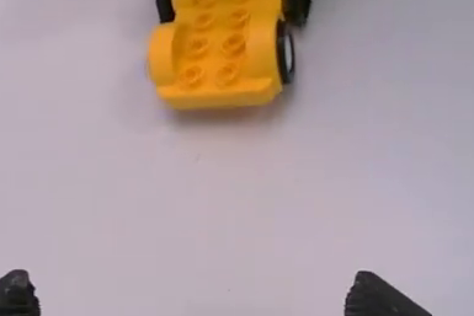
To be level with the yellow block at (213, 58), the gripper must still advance 12.6 centimetres.
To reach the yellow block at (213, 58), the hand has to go right.
